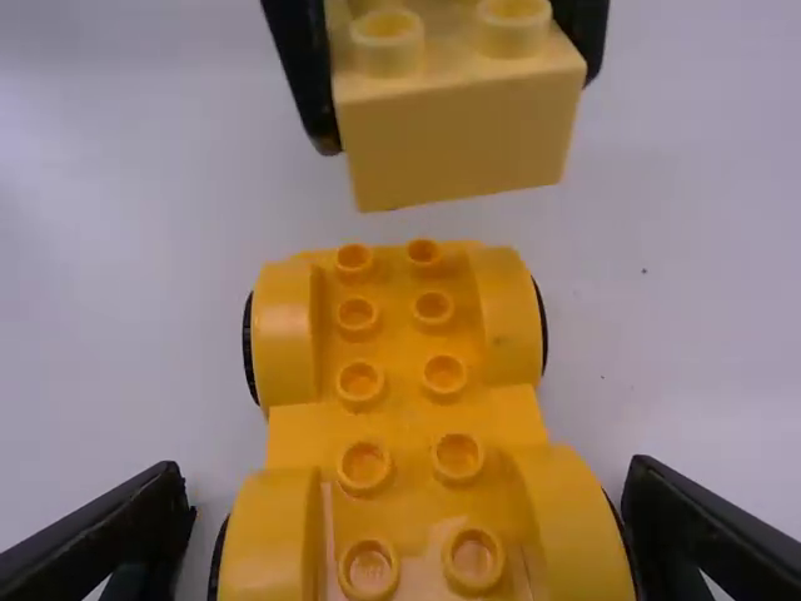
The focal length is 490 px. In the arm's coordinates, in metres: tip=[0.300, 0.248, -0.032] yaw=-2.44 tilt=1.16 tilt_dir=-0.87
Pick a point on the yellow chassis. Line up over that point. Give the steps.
Yellow chassis: at (402, 412)
Where the gripper would land: (405, 486)
Offset right in the image ≈ -0.001 m
Offset up in the image ≈ 0.011 m
Image right, in the arm's axes = (cos(yaw), sin(yaw)) = (cos(-2.44), sin(-2.44)) = (-0.764, -0.645)
Image up, in the arm's axes = (-sin(yaw), cos(yaw)) = (0.645, -0.764)
Move = offset right × image right + offset up × image up = -0.001 × (-0.764, -0.645) + 0.011 × (0.645, -0.764) = (0.008, -0.008) m
New position = tip + move = (0.300, 0.248) + (0.008, -0.008) = (0.308, 0.240) m
Length of the move = √(0.008² + (-0.008)²) = 0.011 m
Already lined up (within 0.02 m)? 0.011 < 0.02, so yes
